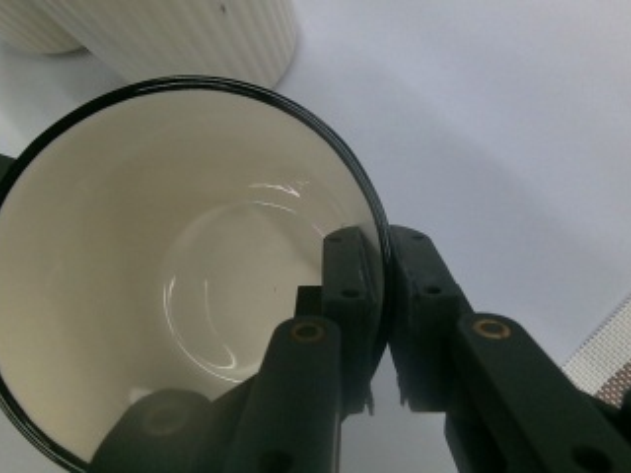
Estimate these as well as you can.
Find the distance between point (127, 375) and the camera.
Approx. 10.2 centimetres
Which is the more distant of point (422, 290) and point (529, 202)?
Point (529, 202)
When you look at this picture and think about how far things are from the camera, which would you say is nearer, point (54, 332) or point (198, 292)?
Point (54, 332)
depth check: point (105, 387) beyond point (312, 361)? Return a boolean.
True
how far away is point (105, 387) from point (422, 290)
Approx. 7.1 centimetres
